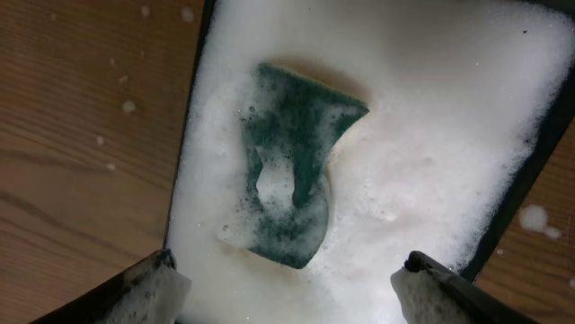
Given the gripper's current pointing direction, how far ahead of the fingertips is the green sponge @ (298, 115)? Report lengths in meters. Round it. 0.10 meters or so.
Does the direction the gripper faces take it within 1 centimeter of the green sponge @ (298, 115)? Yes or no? no
